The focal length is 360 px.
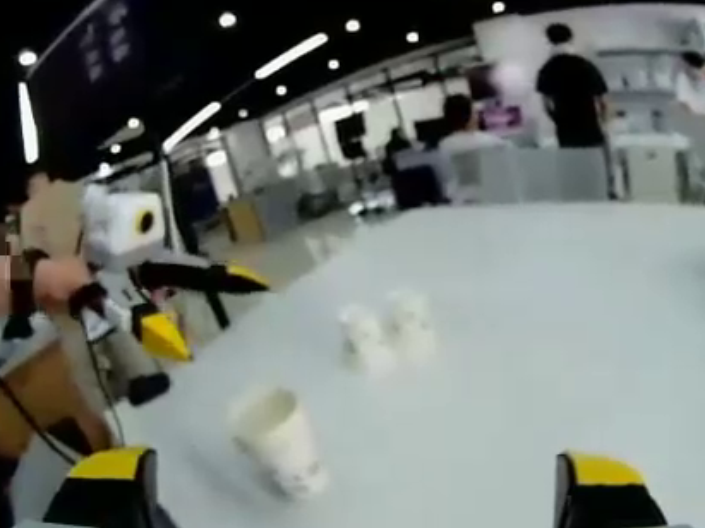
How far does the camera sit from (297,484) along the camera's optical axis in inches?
11.29

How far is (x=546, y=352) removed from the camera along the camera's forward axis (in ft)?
1.363

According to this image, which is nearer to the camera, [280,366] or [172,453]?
[172,453]

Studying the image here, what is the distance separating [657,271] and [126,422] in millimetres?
990

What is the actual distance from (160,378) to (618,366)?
2.412 feet

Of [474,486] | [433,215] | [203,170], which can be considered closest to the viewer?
[474,486]

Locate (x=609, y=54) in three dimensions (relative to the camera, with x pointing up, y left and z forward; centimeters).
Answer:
(281.4, -327.0, 322.3)

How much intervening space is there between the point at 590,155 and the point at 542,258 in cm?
53.8

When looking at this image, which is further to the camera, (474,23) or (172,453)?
(474,23)

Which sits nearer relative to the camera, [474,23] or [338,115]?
[474,23]

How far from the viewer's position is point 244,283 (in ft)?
1.198

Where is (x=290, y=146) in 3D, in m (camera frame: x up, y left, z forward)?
(1.841, 0.953, 5.418)

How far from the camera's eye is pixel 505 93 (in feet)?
8.866

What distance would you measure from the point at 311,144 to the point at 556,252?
527.1 centimetres

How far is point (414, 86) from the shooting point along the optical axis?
5176 millimetres

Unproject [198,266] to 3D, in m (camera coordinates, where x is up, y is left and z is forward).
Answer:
(-0.001, 0.155, 0.344)

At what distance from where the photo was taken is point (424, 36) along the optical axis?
4.763 metres

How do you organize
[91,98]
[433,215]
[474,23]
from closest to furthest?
[91,98], [433,215], [474,23]

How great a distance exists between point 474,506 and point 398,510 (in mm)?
68

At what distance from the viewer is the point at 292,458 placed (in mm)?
278

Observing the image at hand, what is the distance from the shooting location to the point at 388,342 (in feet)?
1.756

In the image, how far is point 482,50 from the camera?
170.95 inches

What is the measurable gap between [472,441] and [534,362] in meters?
0.147
